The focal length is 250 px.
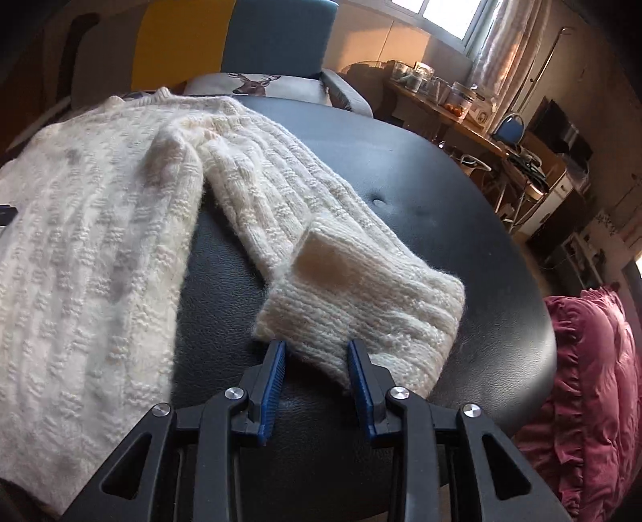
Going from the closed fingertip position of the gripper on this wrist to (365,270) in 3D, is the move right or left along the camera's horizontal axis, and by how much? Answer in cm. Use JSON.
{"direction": "right", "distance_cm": 2.5}

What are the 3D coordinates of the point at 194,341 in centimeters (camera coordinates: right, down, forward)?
(-6.6, 3.3, 11.8)

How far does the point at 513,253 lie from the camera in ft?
0.88

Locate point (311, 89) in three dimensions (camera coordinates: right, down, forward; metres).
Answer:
(-0.015, -0.601, 0.611)

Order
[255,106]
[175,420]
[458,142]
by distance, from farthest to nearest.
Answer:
[458,142] → [255,106] → [175,420]

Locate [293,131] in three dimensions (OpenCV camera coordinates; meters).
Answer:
(-0.030, -0.193, 0.278)

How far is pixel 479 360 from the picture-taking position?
155 millimetres

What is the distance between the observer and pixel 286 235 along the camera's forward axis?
0.523 feet

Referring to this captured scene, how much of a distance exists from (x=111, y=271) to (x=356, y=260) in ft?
0.46

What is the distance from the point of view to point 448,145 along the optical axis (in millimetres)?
892

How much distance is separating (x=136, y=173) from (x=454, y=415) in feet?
0.82

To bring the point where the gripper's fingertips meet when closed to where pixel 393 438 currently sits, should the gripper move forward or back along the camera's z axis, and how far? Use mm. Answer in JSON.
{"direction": "back", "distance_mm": 64}

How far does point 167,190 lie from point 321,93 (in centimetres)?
73.9

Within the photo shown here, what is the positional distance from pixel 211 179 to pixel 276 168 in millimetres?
57

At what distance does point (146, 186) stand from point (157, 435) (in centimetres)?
15.7

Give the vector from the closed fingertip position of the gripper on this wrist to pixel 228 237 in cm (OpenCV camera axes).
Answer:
(-6.1, -6.5, 3.1)

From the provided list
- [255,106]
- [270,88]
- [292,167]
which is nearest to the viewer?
[292,167]

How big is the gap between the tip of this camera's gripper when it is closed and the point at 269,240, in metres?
0.07

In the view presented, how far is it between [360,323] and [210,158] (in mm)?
168

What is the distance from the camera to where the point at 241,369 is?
11.7cm

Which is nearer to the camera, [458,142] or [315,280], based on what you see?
[315,280]

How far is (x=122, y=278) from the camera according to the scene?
10.3 cm

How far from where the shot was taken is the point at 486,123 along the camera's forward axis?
0.87m

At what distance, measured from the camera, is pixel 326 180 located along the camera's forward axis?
0.645 feet

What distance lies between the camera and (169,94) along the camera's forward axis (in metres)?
0.25

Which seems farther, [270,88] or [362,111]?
[270,88]

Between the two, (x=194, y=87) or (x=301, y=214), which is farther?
(x=194, y=87)
